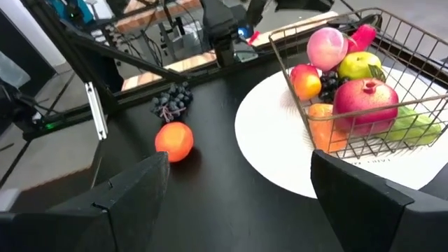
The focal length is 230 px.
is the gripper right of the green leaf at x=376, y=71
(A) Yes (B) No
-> (B) No
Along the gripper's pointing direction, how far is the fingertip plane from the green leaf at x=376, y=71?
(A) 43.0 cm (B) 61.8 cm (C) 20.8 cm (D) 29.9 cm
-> (D) 29.9 cm
